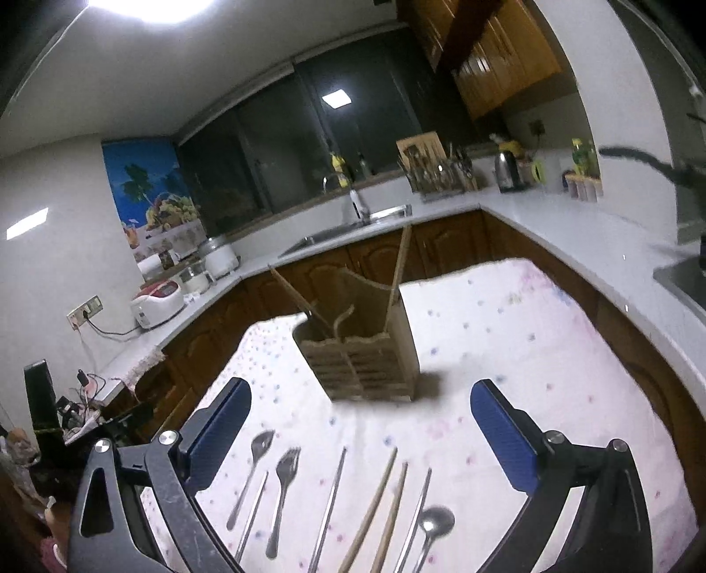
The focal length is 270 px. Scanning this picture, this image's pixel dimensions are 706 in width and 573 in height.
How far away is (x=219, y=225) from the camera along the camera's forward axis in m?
2.219

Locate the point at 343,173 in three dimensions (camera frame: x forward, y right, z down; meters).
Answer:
(1.728, -0.095, -0.884)

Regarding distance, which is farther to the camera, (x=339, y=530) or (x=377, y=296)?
(x=377, y=296)

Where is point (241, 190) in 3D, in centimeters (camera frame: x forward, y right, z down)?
(206.1, -101.0, -96.2)

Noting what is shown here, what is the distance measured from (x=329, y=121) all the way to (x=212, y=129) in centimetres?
111.2

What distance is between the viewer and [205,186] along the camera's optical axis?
6.786 ft

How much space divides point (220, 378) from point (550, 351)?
2.304ft

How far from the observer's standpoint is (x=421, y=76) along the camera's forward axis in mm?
1450

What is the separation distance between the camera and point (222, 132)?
5.998 feet

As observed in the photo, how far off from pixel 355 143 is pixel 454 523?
210.5 centimetres

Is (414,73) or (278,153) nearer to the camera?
(414,73)

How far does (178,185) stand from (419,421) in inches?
102.85

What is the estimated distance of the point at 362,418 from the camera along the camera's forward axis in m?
0.362

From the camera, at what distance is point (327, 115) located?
67.12 inches

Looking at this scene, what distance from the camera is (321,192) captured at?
1.967 m

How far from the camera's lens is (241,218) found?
7.116ft

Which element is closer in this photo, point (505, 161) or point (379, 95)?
point (505, 161)
